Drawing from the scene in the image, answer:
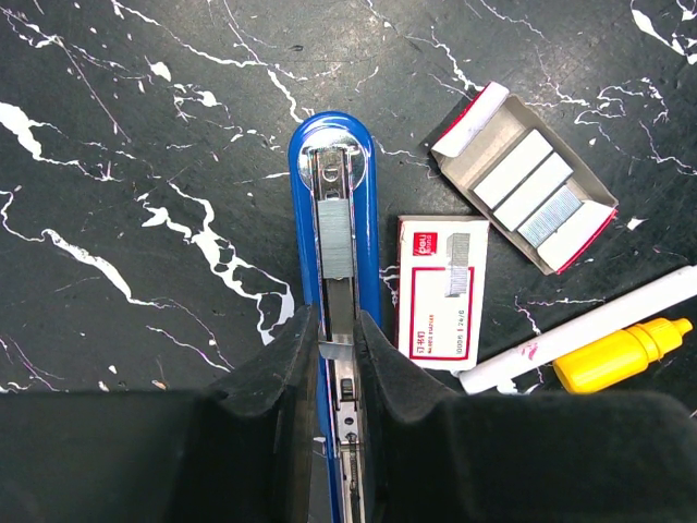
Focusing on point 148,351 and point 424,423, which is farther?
point 148,351

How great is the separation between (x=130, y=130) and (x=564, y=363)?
0.221 metres

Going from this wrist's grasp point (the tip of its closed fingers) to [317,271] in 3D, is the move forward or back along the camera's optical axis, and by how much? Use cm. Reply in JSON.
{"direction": "forward", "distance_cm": 2.1}

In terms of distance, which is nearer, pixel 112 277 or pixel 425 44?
pixel 425 44

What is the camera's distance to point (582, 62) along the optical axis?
0.176 metres

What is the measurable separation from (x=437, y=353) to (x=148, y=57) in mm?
177

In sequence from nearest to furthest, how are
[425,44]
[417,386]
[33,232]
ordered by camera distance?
[417,386] < [425,44] < [33,232]

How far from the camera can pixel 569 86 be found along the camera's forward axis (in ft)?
0.584

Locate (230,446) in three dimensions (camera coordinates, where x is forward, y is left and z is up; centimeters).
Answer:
(4.5, 1.2, -1.9)

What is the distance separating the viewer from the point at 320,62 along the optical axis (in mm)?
176

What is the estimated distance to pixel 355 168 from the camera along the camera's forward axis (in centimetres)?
17.7

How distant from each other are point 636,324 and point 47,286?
0.281 meters

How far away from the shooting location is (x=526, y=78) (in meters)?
0.177

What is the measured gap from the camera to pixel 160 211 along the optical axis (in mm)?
192

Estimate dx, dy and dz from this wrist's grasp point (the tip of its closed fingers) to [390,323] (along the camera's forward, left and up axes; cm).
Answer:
(5.2, -2.5, -0.9)

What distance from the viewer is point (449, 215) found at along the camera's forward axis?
19.2 centimetres

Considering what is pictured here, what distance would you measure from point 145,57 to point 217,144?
0.045m

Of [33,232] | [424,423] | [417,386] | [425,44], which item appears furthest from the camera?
[33,232]

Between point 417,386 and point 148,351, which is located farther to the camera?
point 148,351

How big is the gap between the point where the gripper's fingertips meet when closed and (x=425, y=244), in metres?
0.055

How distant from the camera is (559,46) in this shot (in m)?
0.174

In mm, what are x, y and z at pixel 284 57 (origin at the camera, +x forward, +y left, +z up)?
(176, 23, 86)

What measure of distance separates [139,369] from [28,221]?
0.086m

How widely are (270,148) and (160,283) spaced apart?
8.2 centimetres

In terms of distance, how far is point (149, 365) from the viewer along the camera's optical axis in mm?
211

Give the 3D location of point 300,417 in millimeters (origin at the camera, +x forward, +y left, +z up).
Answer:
(80, 8, -29)

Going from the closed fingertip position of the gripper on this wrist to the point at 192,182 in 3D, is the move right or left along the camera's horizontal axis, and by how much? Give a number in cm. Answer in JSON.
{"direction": "left", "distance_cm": 6.4}
